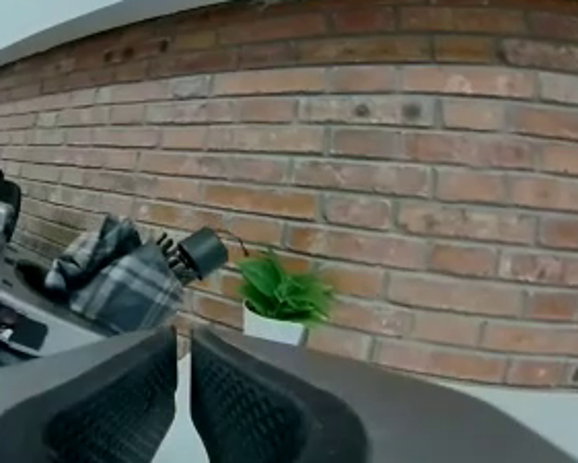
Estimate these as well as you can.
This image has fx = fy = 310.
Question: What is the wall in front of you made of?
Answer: The wall is made of reddish-brown bricks.

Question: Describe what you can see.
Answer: A leafy green plant in a white pot sits in front of a brick wall. To its left is a robotic arm with a plaid cloth around part of it and a dark cylindrical piece near its end. The dark jaws of my own gripper are at the bottom of the view.

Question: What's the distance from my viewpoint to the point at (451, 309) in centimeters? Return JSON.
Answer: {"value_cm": 55.4}

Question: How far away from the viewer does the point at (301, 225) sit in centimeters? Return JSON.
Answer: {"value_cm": 59.8}

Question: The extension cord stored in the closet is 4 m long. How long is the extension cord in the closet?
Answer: The extension cord in the closet is 4 m long.

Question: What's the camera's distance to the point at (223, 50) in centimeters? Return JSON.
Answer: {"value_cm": 59.5}

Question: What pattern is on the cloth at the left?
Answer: Plaid, in grey and white

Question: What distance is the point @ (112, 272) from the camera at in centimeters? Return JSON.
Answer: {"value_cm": 20.0}

